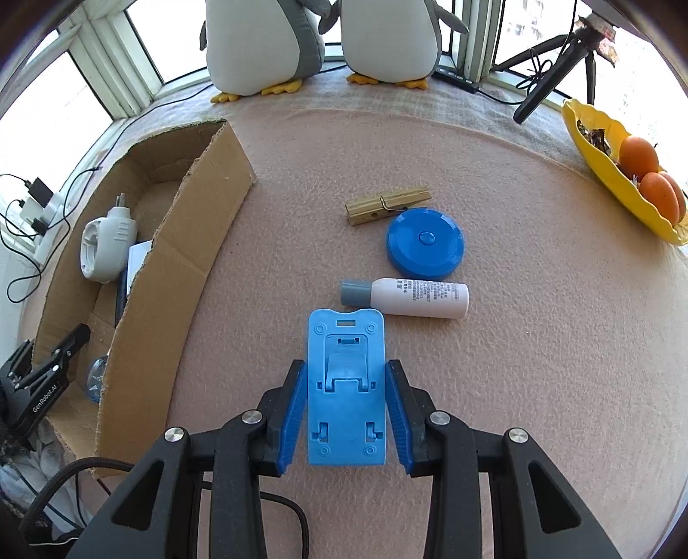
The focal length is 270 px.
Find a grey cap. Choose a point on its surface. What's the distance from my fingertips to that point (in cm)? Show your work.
Where the fingertips would meet: at (347, 372), depth ≈ 12.9 cm
Grey cap: at (356, 293), depth ≈ 14.6 cm
Ahead = object depth − fingertip depth = 14.6 − 12.9 = 1.7 cm
Right of the fingertips ≈ 0.5 cm
Down from the fingertips ≈ -4.0 cm
Distance = √(ahead² + right² + down²) = √(1.7² + 0.5² + (-4.0)²) = 4.4 cm
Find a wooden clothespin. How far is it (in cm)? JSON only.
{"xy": [387, 204], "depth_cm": 16.7}
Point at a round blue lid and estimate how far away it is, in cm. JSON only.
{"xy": [425, 241], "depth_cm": 15.4}
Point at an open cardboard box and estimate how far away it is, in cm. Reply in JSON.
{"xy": [181, 267], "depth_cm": 14.0}
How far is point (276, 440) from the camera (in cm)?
6.9
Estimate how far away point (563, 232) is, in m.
0.161
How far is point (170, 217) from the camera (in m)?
0.120
